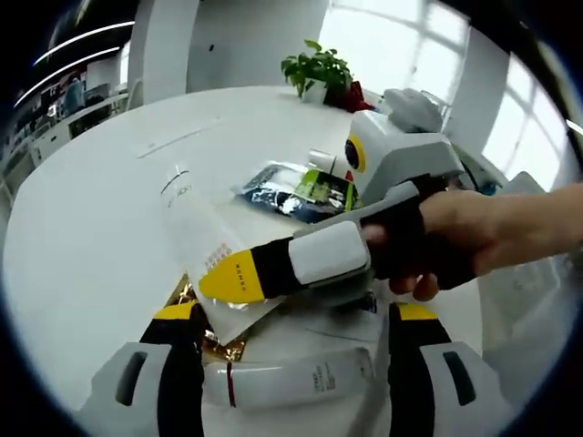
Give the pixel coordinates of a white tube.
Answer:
[189,223]

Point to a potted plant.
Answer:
(319, 71)

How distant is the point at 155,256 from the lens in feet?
0.44

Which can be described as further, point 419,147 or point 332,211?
point 332,211

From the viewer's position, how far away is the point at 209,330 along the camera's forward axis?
0.344 feet

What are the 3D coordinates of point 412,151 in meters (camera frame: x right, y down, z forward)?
(0.062, -0.036, 0.085)

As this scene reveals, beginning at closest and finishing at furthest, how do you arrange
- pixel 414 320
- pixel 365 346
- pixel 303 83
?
pixel 414 320 < pixel 365 346 < pixel 303 83

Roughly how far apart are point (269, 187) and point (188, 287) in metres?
0.15

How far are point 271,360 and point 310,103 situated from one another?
0.98 meters

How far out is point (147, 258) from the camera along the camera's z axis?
0.13 m

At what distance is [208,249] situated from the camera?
123 mm

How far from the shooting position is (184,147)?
27.9cm

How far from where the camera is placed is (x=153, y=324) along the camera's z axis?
6.6cm

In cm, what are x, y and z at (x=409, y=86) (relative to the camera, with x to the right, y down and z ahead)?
(131.8, -152.8, 155.4)

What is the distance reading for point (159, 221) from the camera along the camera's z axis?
16.2 cm

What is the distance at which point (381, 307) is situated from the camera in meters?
0.14

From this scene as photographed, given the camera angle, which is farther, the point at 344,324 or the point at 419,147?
the point at 344,324

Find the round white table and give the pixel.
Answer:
[101, 209]

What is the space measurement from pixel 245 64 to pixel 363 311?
10.048ft

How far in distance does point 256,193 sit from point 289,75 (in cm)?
92.5
